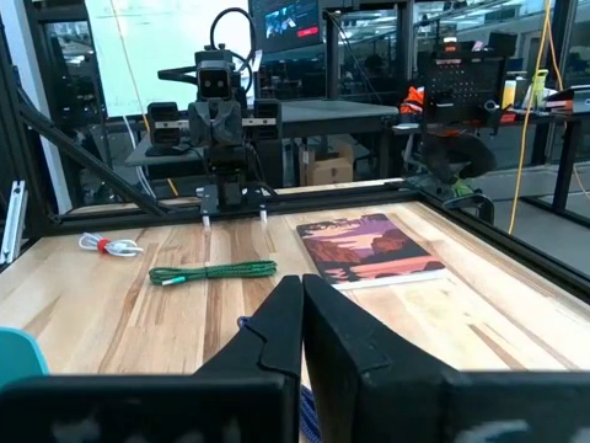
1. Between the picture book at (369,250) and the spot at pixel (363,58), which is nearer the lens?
The picture book at (369,250)
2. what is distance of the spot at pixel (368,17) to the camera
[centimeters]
346 cm
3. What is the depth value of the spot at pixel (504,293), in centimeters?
46 cm
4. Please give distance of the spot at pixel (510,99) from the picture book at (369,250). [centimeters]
243 cm
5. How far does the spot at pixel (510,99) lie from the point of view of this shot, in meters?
2.53 m
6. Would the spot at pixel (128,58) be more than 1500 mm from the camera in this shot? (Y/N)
Y
